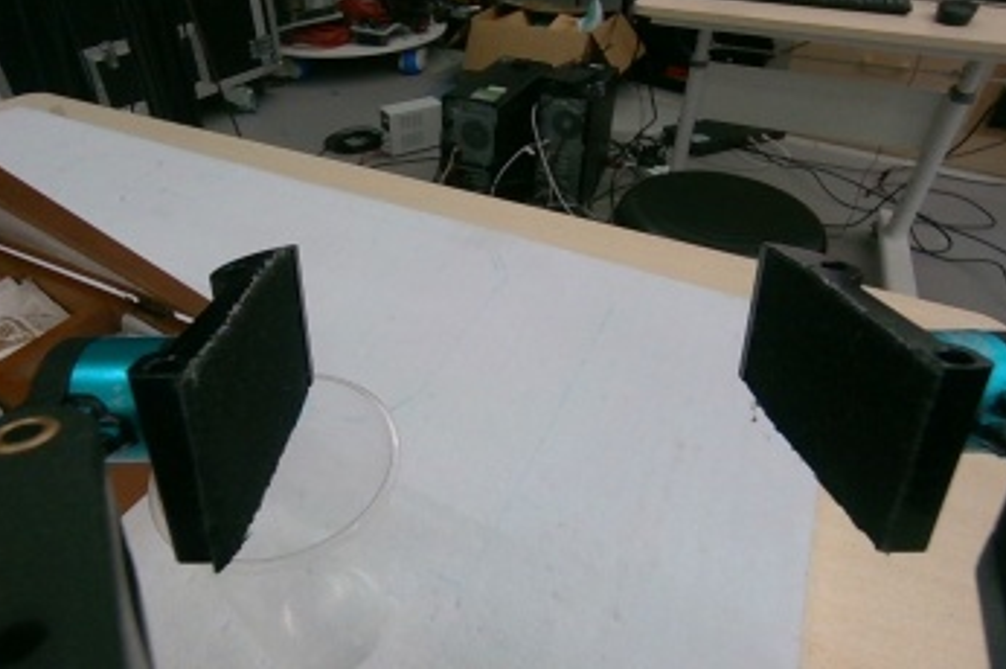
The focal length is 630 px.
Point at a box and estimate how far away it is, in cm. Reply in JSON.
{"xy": [533, 33], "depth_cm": 257.1}
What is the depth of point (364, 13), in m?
2.93
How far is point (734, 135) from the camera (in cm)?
238.2
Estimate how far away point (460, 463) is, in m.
0.30
